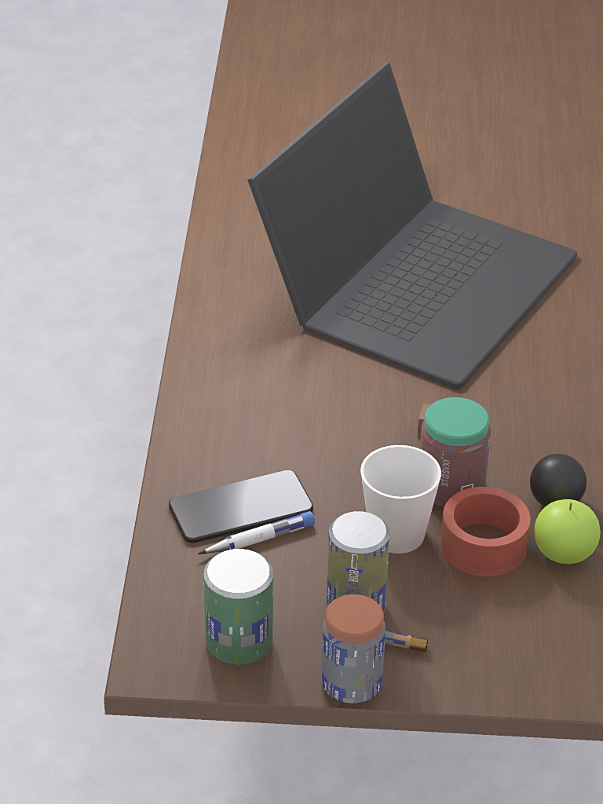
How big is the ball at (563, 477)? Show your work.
Physical size ≈ 6.5 cm
Opposite edges: (530, 483), (585, 474)
Apparent size = √((585 - 530)² + (483 - 474)²) = 56 px
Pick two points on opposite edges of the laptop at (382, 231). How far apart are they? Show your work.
Physical size ≈ 37.8 cm
Opposite edges: (293, 141), (497, 348)
Apparent size = √((497 - 293)² + (348 - 141)²) = 291 px
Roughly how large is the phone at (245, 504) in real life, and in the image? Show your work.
Physical size ≈ 16.0 cm
Opposite edges: (176, 522), (304, 489)
Apparent size = √((304 - 176)² + (522 - 489)²) = 132 px
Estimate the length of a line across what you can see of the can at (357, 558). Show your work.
Physical size ≈ 9.0 cm
Opposite edges: (355, 593), (360, 511)
Apparent size = √((360 - 355)² + (593 - 511)²) = 82 px
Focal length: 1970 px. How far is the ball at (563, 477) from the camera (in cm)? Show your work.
Distance = focal length · physical size / apparent size = 1970 · 6.5 / 56 = 228.7 cm
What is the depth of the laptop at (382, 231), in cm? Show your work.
Distance = focal length · physical size / apparent size = 1970 · 37.8 / 291 = 255.9 cm
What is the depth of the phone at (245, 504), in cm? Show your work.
Distance = focal length · physical size / apparent size = 1970 · 16.0 / 132 = 238.8 cm
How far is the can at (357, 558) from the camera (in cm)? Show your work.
Distance = focal length · physical size / apparent size = 1970 · 9.0 / 82 = 216.2 cm
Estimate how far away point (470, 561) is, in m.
2.236
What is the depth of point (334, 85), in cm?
307.7
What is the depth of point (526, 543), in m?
2.256
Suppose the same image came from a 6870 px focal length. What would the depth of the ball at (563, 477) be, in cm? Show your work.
Distance = focal length · physical size / apparent size = 6870 · 6.5 / 56 = 797.4 cm
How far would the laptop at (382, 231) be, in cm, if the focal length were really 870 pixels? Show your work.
Distance = focal length · physical size / apparent size = 870 · 37.8 / 291 = 113.0 cm
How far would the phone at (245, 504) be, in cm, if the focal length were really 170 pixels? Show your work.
Distance = focal length · physical size / apparent size = 170 · 16.0 / 132 = 20.6 cm
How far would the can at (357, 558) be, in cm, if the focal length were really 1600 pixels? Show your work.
Distance = focal length · physical size / apparent size = 1600 · 9.0 / 82 = 175.6 cm
